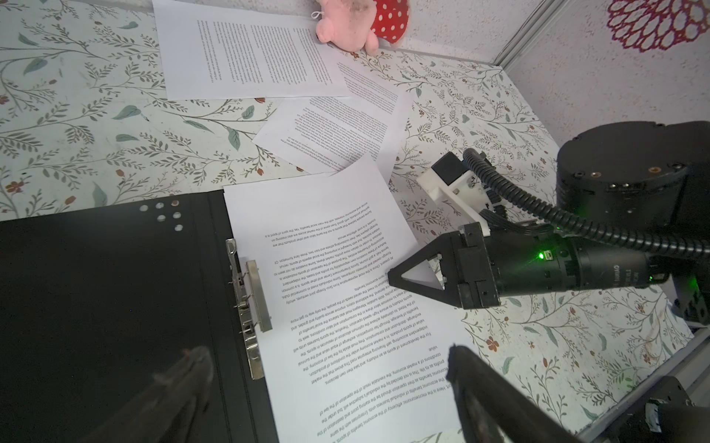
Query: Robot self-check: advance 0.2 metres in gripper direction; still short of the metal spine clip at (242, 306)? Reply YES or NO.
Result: NO
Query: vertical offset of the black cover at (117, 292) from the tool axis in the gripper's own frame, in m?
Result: Down: 0.074 metres
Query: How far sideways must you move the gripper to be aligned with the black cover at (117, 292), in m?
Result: Left: 0.200 metres
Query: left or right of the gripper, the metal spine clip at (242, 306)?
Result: Left
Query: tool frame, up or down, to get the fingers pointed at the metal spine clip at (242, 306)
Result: Down
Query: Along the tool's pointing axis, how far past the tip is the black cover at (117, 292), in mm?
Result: 120 millimetres
